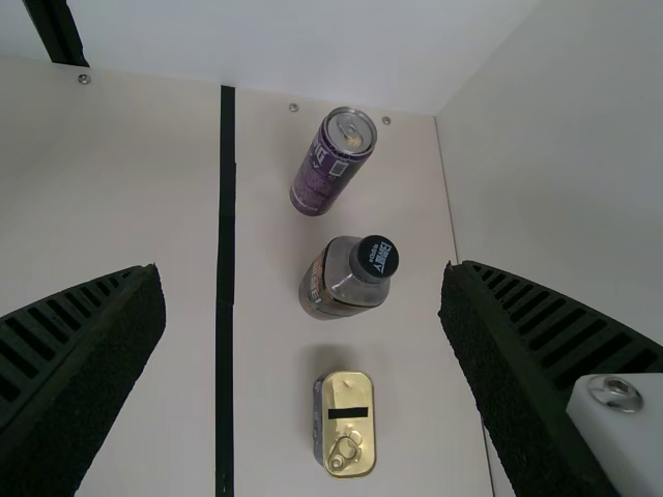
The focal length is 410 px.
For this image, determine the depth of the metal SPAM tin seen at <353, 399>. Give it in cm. Around 41.8cm.
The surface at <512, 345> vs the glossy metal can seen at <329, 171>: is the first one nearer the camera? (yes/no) Yes.
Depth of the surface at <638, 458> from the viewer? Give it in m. Around 0.053m.
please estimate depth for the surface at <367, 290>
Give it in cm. Around 36.3cm.
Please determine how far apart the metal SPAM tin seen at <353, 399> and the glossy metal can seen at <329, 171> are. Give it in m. Around 0.234m.
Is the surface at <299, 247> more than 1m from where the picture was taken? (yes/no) No.
